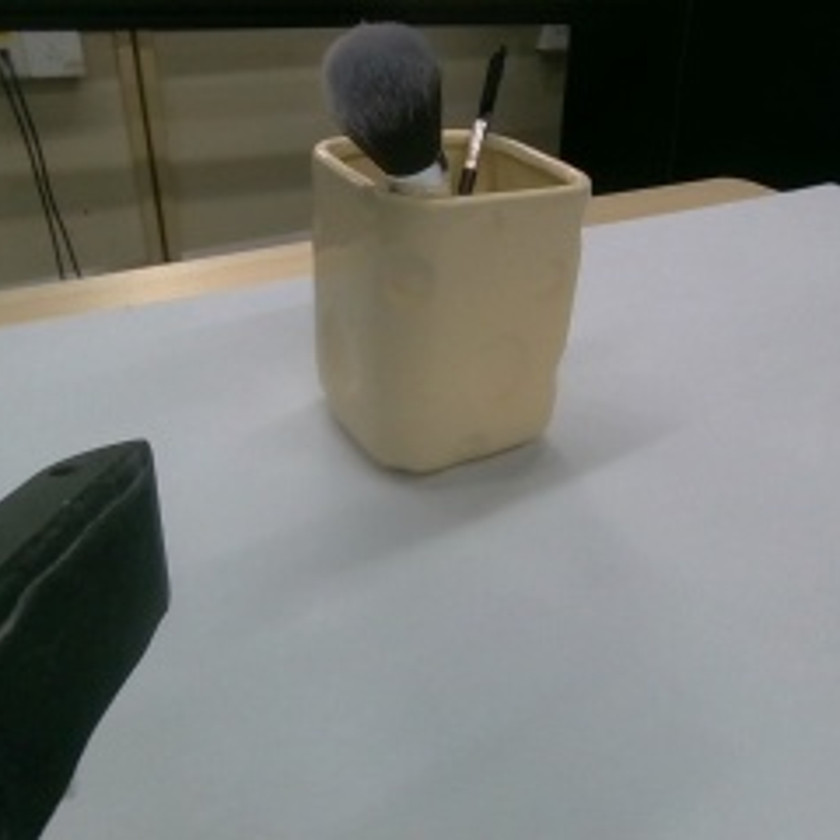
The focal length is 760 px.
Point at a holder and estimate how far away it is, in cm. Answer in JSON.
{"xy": [446, 306], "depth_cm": 24.7}
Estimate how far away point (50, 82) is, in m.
1.22
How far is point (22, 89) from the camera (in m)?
1.20
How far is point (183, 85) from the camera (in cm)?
135.6
